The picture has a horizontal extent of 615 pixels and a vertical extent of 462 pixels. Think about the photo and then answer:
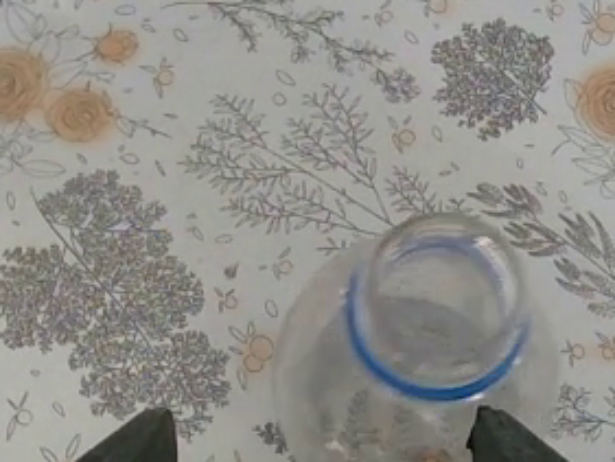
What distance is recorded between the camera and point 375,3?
42.6cm

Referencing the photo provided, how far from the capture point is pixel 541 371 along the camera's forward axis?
360mm

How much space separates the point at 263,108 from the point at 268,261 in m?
0.075

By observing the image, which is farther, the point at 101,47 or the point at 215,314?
the point at 101,47

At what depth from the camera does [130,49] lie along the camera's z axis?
42.3cm

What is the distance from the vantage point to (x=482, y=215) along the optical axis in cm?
38.6

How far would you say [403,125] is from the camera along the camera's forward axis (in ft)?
1.321

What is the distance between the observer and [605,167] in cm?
39.2

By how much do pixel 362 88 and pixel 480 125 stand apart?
58 millimetres

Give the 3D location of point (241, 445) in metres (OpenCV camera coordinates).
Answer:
(-0.027, 0.090, 0.354)

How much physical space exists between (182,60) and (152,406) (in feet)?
0.542

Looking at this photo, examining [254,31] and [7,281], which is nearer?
[7,281]

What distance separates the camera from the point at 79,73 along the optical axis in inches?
16.51

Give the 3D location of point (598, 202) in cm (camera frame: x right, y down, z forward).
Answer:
(13.1, -1.2, 38.6)

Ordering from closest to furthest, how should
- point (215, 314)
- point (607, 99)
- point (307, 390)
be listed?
point (307, 390) < point (215, 314) < point (607, 99)

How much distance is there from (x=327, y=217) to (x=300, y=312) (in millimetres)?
46

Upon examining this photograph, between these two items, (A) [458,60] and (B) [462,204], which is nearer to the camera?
(B) [462,204]

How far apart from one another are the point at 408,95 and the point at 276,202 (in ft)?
0.264

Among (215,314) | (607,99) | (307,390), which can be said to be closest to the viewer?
(307,390)

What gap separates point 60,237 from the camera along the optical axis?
390mm

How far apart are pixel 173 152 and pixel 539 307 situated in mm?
179

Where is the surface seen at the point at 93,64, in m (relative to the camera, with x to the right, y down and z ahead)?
(-0.102, -0.078, 0.421)

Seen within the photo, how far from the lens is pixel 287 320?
37.2 centimetres
